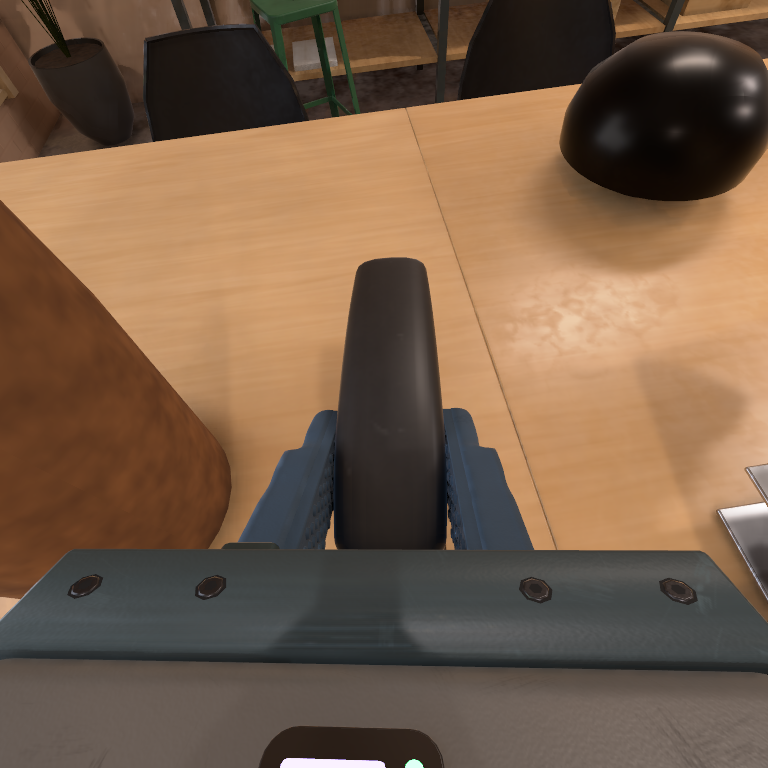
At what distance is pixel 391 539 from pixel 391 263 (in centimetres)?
12.5

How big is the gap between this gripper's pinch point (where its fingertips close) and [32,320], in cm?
21.8

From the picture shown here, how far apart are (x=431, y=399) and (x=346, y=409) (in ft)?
0.092

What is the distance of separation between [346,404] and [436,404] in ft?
0.098

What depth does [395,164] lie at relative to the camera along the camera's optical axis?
2.745 feet

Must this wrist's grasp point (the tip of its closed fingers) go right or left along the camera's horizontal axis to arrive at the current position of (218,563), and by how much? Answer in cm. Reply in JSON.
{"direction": "left", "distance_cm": 3.1}

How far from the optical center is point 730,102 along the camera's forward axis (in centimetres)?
57.8

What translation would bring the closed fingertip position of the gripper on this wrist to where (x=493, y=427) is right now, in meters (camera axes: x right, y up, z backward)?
(0.130, -0.035, -0.362)

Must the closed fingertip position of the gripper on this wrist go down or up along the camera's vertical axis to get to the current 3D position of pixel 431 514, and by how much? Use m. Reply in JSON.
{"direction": "down", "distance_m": 0.018}

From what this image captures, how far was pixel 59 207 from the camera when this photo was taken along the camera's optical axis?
82.7cm

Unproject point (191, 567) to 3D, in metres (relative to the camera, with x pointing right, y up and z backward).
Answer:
(-0.032, -0.031, -0.072)

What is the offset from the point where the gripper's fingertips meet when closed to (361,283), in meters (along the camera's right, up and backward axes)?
(-0.013, 0.062, -0.024)

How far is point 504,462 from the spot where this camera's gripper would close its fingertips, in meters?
0.371

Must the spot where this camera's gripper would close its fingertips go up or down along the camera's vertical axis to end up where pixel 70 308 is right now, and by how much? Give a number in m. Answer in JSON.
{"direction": "up", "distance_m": 0.066}

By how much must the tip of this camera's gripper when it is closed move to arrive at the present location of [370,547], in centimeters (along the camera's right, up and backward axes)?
(-0.7, -2.6, 4.6)

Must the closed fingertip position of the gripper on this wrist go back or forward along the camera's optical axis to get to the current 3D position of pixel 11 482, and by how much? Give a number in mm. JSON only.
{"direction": "forward", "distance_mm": 81}

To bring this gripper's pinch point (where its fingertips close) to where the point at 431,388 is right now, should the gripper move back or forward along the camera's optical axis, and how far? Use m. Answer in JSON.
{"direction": "back", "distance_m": 0.018}

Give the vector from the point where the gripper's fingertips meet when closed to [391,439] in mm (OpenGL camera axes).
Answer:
(-1, 1, 31)

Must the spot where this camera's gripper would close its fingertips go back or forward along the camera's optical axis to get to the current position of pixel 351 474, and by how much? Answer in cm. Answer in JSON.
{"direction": "back", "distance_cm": 3.5}

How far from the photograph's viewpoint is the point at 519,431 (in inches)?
20.48
